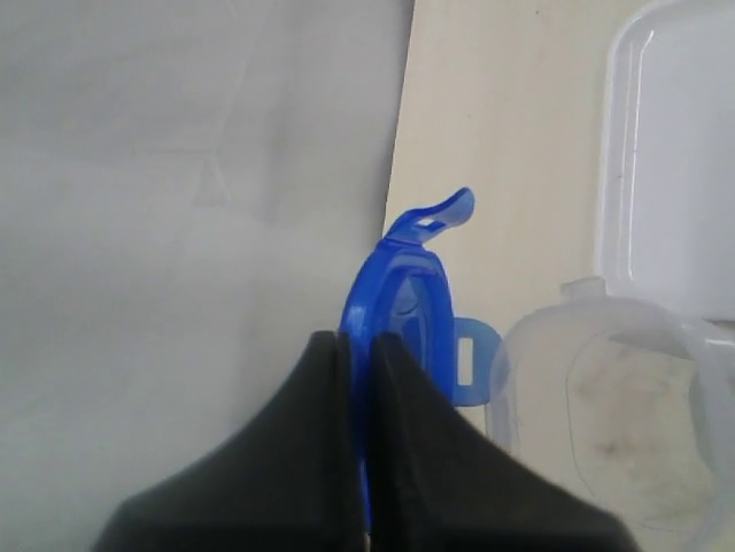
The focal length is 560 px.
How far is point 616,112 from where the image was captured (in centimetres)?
36.8

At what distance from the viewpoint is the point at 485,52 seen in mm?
485

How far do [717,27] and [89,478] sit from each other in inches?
20.35

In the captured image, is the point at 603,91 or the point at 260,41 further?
the point at 260,41

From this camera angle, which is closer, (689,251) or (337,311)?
(689,251)

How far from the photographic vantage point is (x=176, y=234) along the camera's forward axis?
1.534 ft

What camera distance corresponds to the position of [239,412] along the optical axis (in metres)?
0.497

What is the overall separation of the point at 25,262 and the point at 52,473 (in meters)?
0.154

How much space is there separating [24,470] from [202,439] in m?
0.128

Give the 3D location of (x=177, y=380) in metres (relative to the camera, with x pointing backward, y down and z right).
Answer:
(-0.467, 0.107, -0.154)

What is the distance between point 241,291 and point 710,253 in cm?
35.2

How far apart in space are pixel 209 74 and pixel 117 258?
0.172m

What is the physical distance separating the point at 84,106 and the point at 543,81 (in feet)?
1.135

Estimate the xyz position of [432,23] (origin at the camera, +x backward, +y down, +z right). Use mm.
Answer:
(-552, -220, 65)

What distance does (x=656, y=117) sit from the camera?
347 mm

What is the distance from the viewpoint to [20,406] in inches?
16.00

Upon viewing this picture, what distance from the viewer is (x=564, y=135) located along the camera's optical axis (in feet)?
1.322

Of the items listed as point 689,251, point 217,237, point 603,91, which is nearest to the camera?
point 689,251

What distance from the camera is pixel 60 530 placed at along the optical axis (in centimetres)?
41.7

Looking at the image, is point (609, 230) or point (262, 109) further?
point (262, 109)

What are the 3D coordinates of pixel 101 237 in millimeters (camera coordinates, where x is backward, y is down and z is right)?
(-437, -10, -202)

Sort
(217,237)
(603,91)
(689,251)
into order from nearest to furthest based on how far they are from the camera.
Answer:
(689,251)
(603,91)
(217,237)

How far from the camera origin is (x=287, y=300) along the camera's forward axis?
52.2cm
